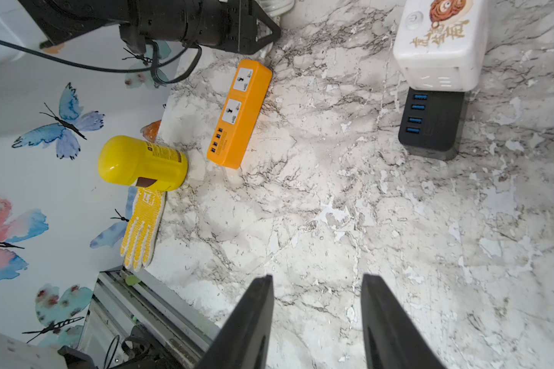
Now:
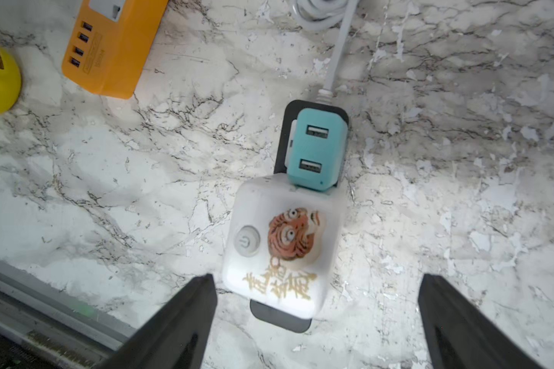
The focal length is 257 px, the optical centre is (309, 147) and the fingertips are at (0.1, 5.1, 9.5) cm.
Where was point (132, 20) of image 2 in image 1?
[241, 121]
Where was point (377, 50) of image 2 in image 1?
[381, 109]
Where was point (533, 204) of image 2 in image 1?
[535, 207]
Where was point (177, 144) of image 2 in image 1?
[261, 194]
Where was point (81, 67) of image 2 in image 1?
[215, 151]
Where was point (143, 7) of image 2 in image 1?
[247, 114]
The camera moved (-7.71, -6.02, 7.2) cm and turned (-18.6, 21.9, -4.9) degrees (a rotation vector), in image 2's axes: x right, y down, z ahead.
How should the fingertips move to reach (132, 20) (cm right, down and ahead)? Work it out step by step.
Match in image 1: (241, 121)
Lens distortion: small
Without the rotation = (241, 121) rotated by (18.6, -21.9, 4.9) degrees = (108, 0)
Parallax in x = 108 - 132 = -24 px
Pixels from centre = 108 - 309 = -201 px
Depth = (focal length * move right - pixels from centre * move ahead) / parallax = (257 * (-7.71) - (-201) * 7.2) / (-24) = (-1981.47 - (-1447.2)) / (-24) = -534.27 / (-24) = 22.3 cm
Right of the camera: about -15.4 cm
Down from the camera: about -10.3 cm
Offset = (right, down, depth) - fingertips = (-15.4, -10.3, 22.3) - (0.1, 5.1, 9.5) = (-15.5, -15.4, 12.8) cm
Between the fingers? no
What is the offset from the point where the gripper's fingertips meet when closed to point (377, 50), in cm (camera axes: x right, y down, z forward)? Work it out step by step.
Match in image 1: (381, 109)
Lens distortion: small
Without the rotation = (381, 109) rotated by (18.6, -21.9, 4.9) degrees = (289, 21)
Parallax in x = 289 - 377 = -88 px
Pixels from centre = 289 - 309 = -20 px
Depth = (focal length * move right - pixels from centre * move ahead) / parallax = (257 * (-7.71) - (-20) * 7.2) / (-88) = (-1981.47 - (-144)) / (-88) = -1837.47 / (-88) = 20.9 cm
Right of the camera: about 5.5 cm
Down from the camera: about -7.4 cm
Offset = (right, down, depth) - fingertips = (5.5, -7.4, 20.9) - (0.1, 5.1, 9.5) = (5.4, -12.5, 11.4) cm
Between the fingers? no
